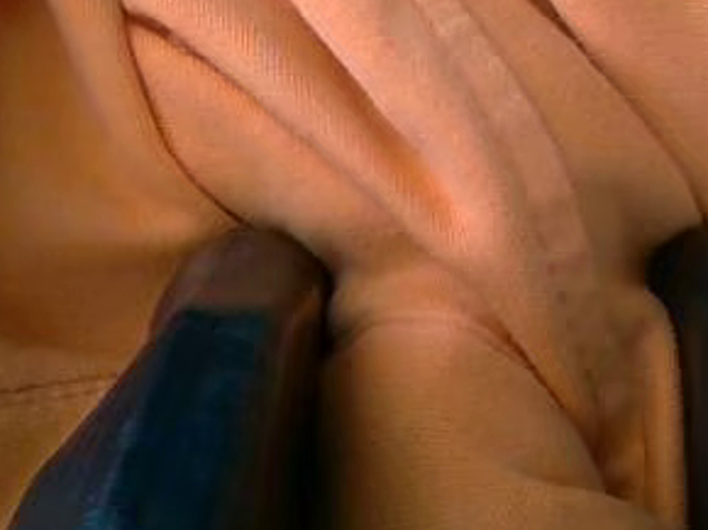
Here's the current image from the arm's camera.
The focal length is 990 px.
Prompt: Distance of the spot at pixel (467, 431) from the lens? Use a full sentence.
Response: The picture puts the spot at pixel (467, 431) at a depth of 7.7 cm.

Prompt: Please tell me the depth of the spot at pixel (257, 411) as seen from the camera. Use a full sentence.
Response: The spot at pixel (257, 411) appears at a camera distance of 6.9 cm.

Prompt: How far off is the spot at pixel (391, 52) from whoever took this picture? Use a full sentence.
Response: Relative to the camera, the spot at pixel (391, 52) sits at a depth of 8.4 cm.

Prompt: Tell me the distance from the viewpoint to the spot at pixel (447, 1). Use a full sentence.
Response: The depth of the spot at pixel (447, 1) is 8.5 cm.

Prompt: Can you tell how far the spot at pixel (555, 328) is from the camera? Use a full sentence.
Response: The distance from the camera to the spot at pixel (555, 328) is 8.3 cm.

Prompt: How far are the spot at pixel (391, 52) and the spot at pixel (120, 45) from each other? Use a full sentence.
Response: From the spot at pixel (391, 52) to the spot at pixel (120, 45) it is 2.9 cm.

